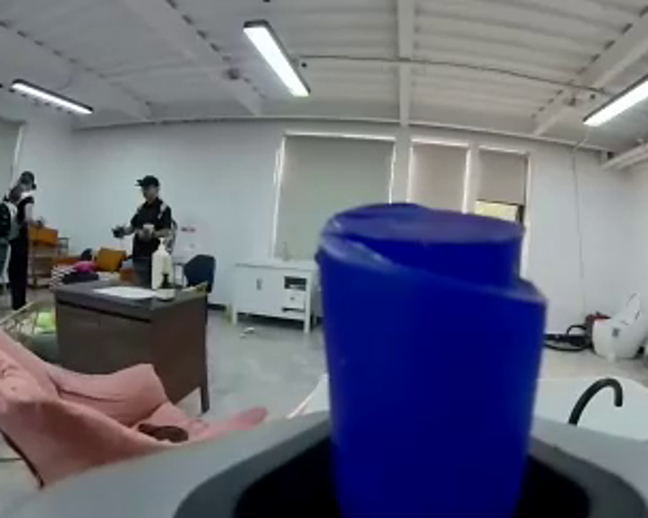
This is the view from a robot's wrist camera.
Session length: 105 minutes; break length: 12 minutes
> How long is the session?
105 minutes
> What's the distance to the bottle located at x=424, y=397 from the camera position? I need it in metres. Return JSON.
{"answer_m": 0.06}
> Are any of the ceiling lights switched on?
Yes, they're lit.
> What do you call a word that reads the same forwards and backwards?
A palindrome
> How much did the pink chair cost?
The photo can't tell me that.
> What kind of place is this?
A large indoor room with white walls.
